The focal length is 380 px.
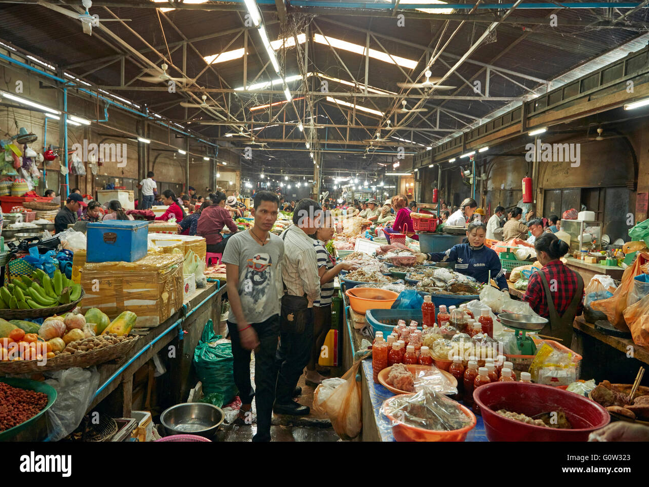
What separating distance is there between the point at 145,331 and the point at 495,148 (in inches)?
508

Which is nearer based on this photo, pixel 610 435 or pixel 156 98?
pixel 610 435

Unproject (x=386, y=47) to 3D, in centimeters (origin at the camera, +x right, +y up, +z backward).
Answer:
(156, 495, -967)

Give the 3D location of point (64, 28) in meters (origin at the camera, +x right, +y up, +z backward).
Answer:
(-5.34, 4.41, -7.88)

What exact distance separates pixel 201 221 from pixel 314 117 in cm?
1349

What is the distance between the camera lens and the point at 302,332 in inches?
136

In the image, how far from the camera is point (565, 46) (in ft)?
24.4

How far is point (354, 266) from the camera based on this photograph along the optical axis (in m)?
4.41

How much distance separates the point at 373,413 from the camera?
1.83m

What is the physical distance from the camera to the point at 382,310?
9.29ft

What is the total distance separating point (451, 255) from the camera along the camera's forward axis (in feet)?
15.3

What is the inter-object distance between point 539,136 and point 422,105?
3.52 meters

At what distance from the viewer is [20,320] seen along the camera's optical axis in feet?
8.49

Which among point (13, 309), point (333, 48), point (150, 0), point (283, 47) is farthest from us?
point (333, 48)

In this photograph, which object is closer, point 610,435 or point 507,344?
point 610,435

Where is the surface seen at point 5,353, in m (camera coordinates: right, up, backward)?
(-1.78, -0.62, -2.14)

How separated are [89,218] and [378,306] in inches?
221

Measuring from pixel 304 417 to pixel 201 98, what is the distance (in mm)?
12685

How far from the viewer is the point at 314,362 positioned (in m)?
4.69

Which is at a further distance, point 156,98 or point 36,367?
point 156,98

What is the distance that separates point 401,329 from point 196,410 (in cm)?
202

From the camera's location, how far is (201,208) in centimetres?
797

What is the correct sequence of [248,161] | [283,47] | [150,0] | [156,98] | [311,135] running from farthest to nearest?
[248,161], [311,135], [156,98], [283,47], [150,0]
